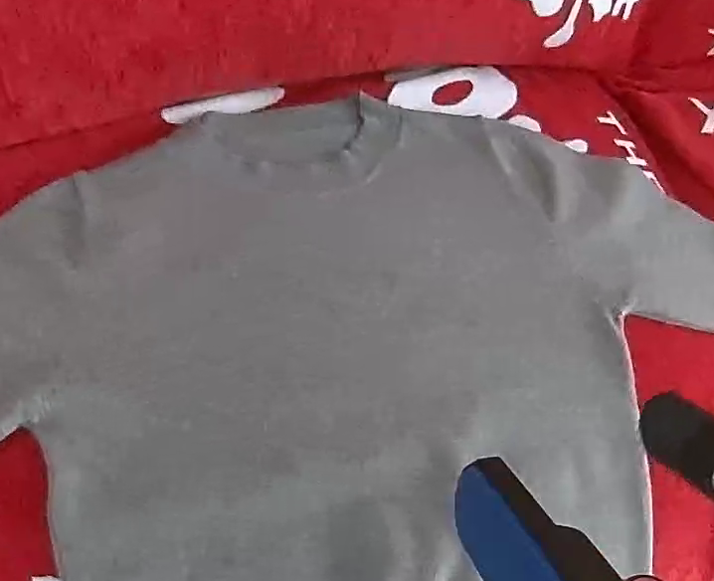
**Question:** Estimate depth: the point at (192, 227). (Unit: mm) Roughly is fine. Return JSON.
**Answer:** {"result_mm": 399}

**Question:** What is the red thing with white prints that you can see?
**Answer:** A soft fabric cover or blanket

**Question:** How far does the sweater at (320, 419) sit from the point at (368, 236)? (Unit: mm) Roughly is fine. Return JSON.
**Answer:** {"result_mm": 133}

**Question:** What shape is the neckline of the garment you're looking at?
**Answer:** Round, like a crew neck

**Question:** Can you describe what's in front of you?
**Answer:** A plain grey long-sleeved top is spread out on a soft red fabric with white printed designs and lettering. My gripper's two fingers reach in from the lower right, and one of them has a blue pad.

